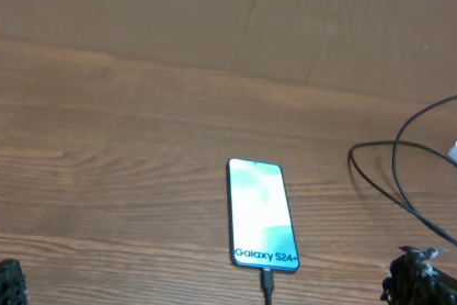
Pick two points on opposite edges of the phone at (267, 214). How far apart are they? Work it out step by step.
Actual size ~ 7.5 cm
Edge pixels: (230, 216), (290, 213)
Size in pixels = sqrt((290 - 230)**2 + (216 - 213)**2) = 60 px
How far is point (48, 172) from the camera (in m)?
0.42
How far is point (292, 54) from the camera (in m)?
0.65
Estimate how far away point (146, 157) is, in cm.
46.5
